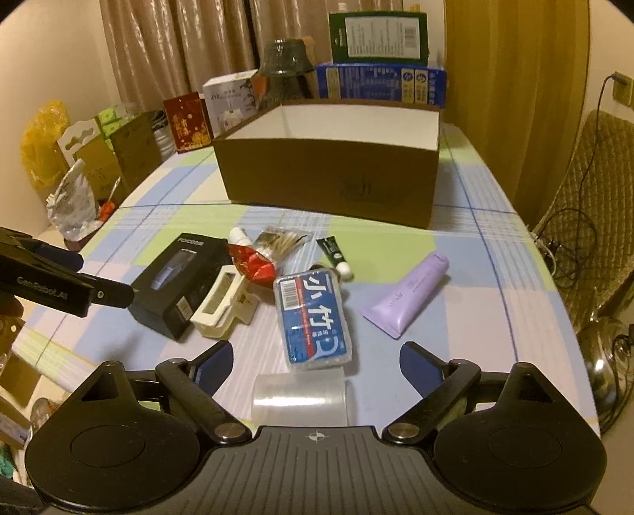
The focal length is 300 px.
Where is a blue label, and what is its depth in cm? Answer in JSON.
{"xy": [311, 321], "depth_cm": 24.4}
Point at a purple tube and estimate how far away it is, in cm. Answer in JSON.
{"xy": [395, 311], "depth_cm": 28.1}
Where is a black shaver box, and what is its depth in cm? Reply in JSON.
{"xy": [172, 287], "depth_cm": 28.9}
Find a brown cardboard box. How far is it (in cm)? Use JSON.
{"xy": [351, 158], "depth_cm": 35.5}
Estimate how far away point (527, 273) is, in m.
0.309
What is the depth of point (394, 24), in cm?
41.4
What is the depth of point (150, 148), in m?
1.286
